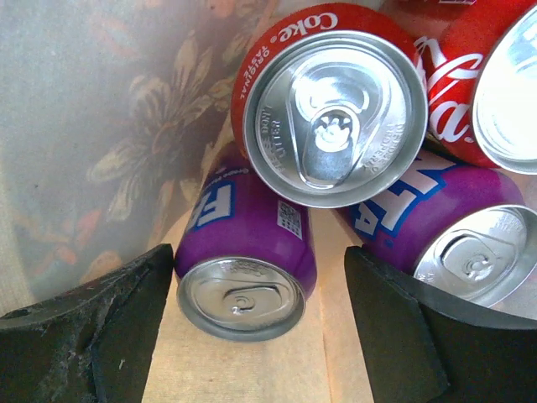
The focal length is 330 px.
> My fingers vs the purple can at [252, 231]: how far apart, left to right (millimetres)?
Left by 2 millimetres
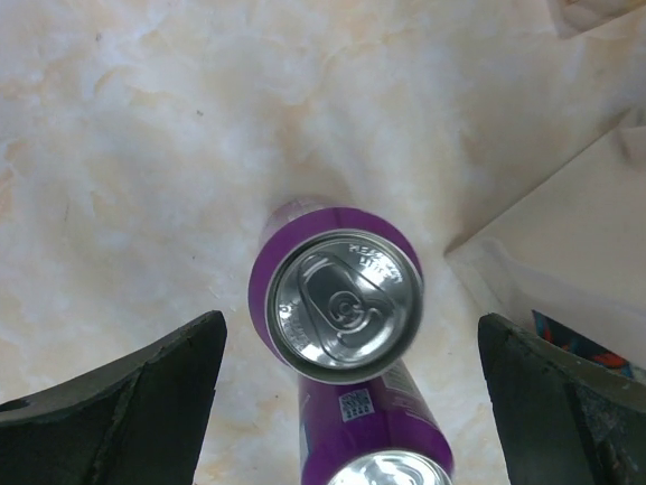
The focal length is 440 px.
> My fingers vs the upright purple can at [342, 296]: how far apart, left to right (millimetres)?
Left by 3 millimetres
